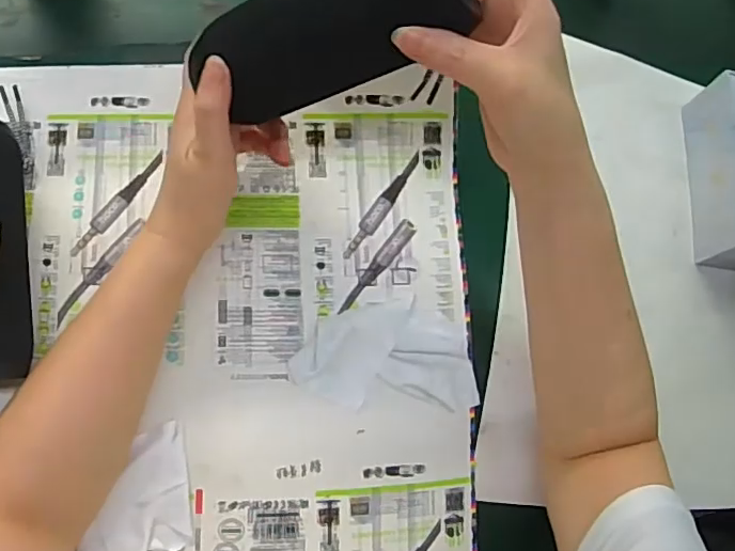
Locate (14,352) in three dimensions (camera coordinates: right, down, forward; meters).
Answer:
(-0.196, 0.050, 0.333)

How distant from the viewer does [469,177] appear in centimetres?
46.6

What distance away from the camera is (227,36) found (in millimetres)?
322

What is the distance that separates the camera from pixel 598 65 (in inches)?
20.77

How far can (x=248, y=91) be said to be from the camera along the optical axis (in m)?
0.33

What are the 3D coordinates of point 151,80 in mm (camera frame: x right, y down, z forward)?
(-149, -137, 426)

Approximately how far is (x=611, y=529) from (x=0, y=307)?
36.1 cm

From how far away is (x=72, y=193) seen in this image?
1.302 ft

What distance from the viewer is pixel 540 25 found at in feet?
0.95

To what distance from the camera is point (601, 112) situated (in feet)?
1.71

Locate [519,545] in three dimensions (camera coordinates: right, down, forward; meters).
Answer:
(0.115, 0.189, 0.425)

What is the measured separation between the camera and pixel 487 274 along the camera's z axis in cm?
45.7

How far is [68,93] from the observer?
40.7 centimetres

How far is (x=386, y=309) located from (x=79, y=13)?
31.7 cm

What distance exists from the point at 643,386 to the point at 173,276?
29.1 centimetres

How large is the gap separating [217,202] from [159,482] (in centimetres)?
17.5
